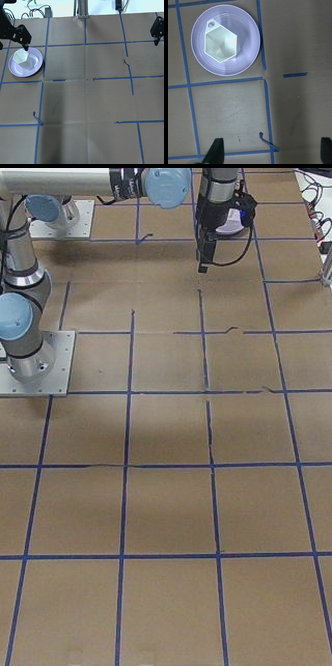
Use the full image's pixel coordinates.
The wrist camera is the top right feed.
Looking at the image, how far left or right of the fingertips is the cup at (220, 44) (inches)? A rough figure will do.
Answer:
Left: 5 inches
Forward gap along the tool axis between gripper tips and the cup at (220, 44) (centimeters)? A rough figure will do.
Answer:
32 centimeters
